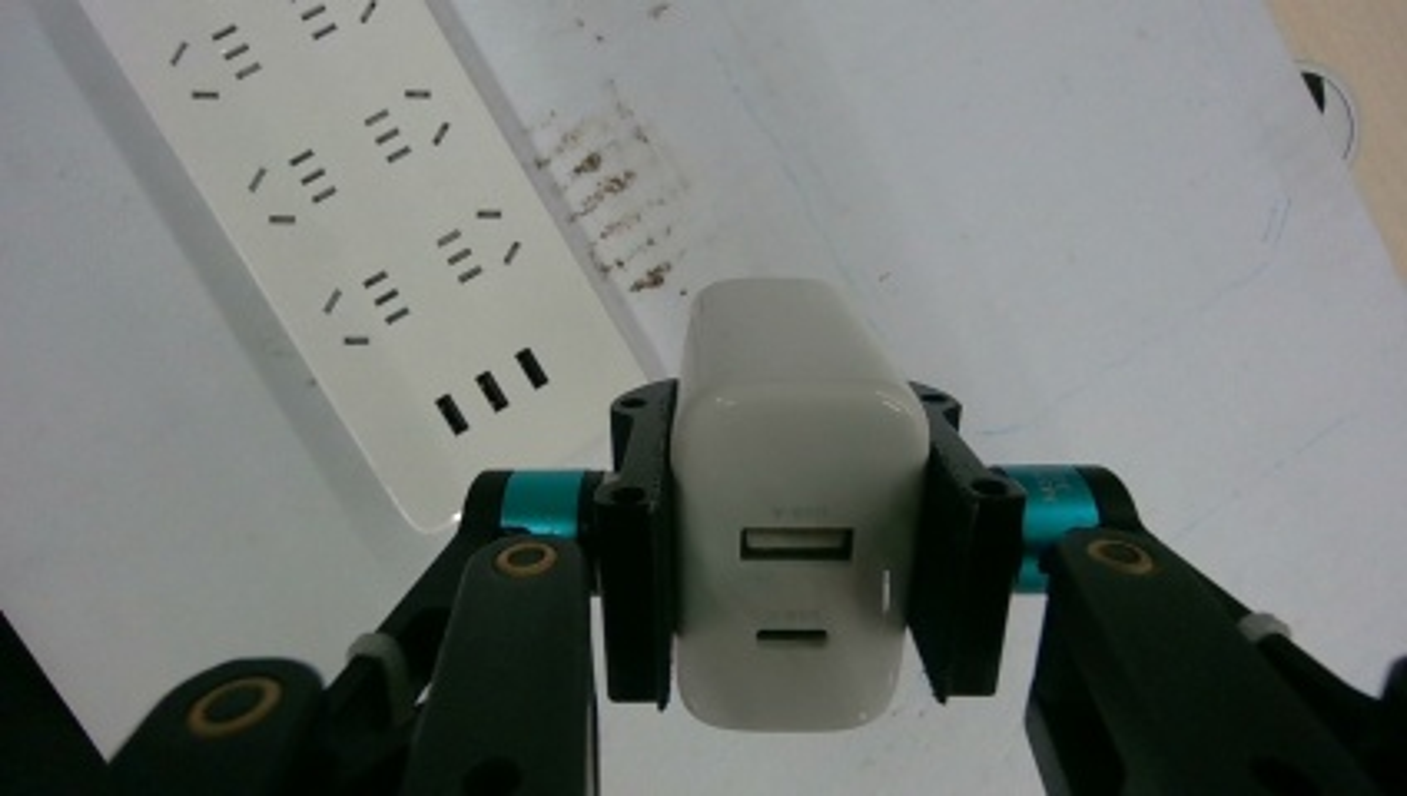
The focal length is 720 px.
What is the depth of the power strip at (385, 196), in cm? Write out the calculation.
Actual size ≈ 8.6 cm
Opposite edges: (257, 277), (499, 126)
Size in the image = √((499 − 257)² + (277 − 126)²) = 285 px
Depth = focal length × actual size / size in the image = 720 × 8.6 / 285 = 21.7 cm
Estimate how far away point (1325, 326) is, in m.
0.287
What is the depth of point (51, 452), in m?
0.235
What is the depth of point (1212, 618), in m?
0.062
